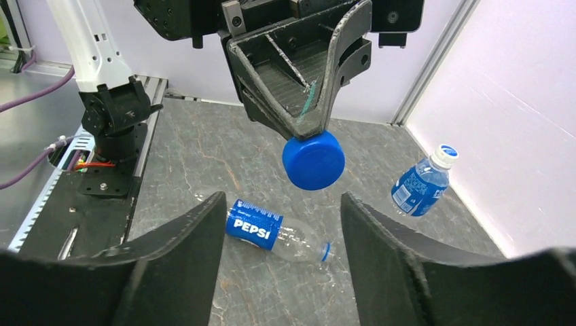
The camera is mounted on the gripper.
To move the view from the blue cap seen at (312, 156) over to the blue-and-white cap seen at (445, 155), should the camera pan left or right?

right

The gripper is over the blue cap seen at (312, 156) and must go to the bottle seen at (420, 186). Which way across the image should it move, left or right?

right

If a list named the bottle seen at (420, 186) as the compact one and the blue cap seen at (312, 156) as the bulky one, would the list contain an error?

yes

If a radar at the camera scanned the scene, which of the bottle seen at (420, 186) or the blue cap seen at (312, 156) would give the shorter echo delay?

the blue cap

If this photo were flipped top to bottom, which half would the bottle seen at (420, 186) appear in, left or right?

right

